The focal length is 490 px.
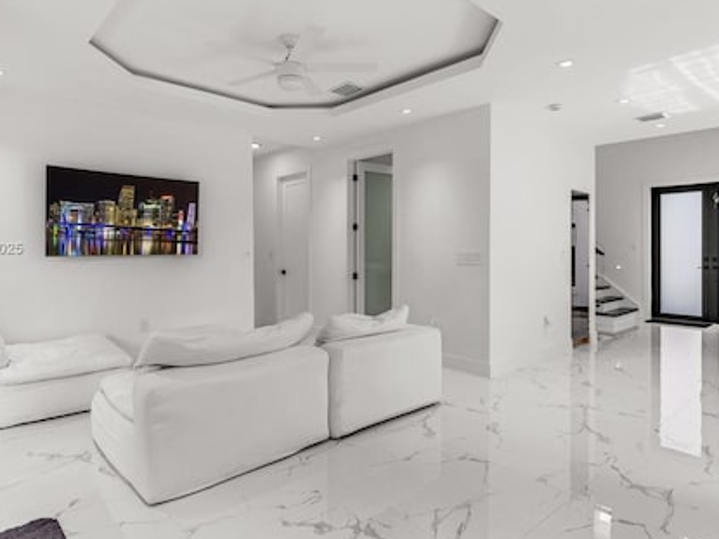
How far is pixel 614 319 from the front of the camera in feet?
23.2

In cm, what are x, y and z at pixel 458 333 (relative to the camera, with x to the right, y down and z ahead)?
(98, 63, 499)

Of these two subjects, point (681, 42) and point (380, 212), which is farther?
point (380, 212)

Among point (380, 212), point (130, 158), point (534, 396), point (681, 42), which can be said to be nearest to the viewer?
point (681, 42)

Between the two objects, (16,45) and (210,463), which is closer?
(210,463)

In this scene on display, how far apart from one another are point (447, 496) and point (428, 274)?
3030mm

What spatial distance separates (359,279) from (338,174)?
140cm

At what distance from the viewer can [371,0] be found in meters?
2.91

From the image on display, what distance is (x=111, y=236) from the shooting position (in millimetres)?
4679

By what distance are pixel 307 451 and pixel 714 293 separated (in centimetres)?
745

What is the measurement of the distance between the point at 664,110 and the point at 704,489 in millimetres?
3834

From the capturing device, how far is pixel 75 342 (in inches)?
164

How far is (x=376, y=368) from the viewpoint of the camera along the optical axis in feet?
10.8

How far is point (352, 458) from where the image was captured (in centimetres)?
288

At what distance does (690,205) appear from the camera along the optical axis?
25.7ft

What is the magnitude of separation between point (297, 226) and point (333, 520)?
5281mm

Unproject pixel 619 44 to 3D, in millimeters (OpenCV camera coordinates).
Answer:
(1720, -1497, 3236)

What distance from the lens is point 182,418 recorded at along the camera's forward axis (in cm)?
237

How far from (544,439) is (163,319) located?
379 cm

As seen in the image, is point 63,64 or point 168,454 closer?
point 168,454

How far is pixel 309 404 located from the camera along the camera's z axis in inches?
115

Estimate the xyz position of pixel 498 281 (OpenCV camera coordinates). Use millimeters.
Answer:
(1331, 108, 4787)

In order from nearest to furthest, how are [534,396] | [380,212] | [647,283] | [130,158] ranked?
[534,396] → [130,158] → [380,212] → [647,283]
